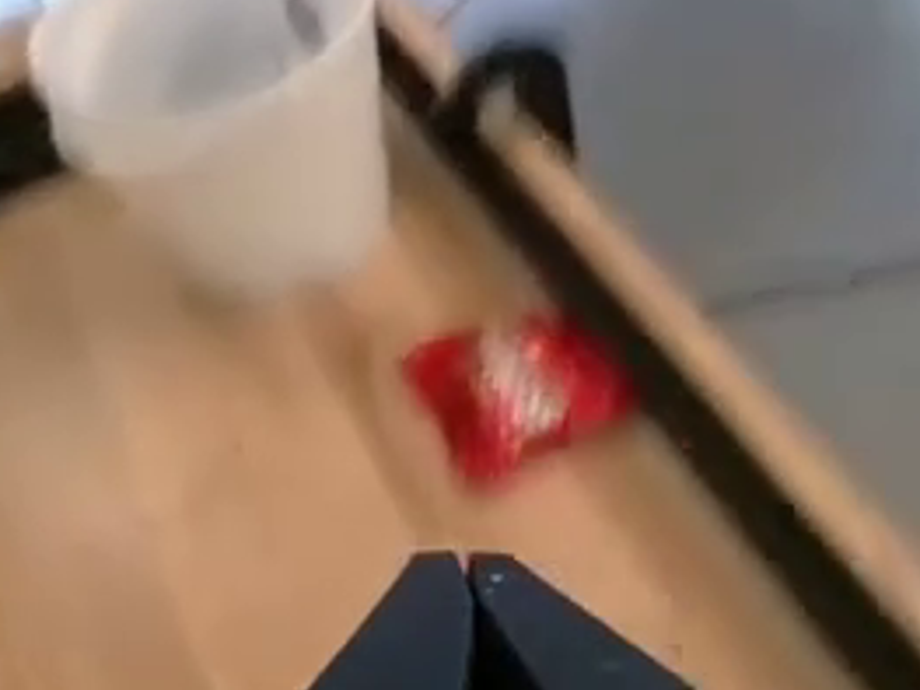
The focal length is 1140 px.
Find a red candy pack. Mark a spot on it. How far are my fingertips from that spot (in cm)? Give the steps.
Where the fingertips would meet: at (478, 602), depth ≈ 10.9 cm
Red candy pack: at (522, 387), depth ≈ 42.9 cm
Forward = object depth - fingertip depth = 42.9 - 10.9 = 32.0 cm
Right of the fingertips ≈ 4.8 cm
Down from the fingertips ≈ -2.7 cm
Distance = √(forward² + right² + down²) = √(32.0² + 4.8² + (-2.7)²) = 32.5 cm
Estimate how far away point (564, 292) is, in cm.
46.6
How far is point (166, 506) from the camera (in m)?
0.446
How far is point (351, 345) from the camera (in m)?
0.481
